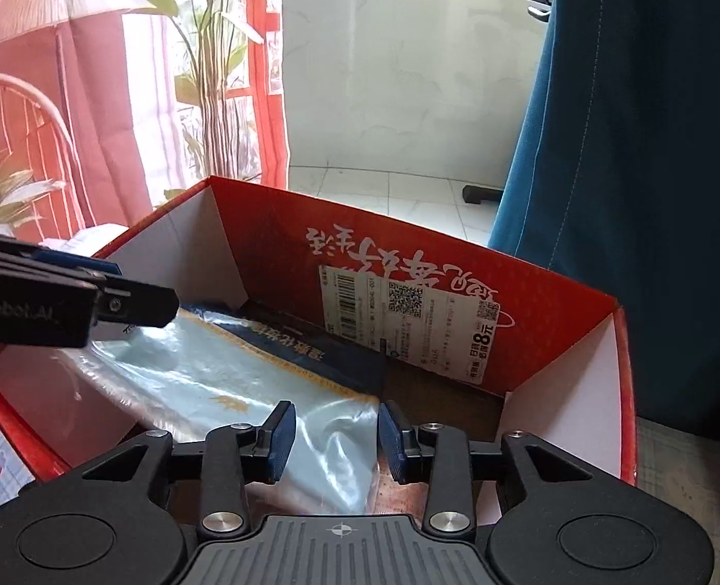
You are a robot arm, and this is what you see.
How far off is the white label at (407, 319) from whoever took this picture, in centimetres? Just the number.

27.1

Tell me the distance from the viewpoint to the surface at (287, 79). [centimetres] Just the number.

161.7

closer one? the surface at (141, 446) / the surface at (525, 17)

surface at (141, 446)

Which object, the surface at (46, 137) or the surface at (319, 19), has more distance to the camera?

surface at (319, 19)

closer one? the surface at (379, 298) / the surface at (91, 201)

surface at (379, 298)

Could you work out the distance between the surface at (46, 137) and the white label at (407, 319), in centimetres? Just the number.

50.2

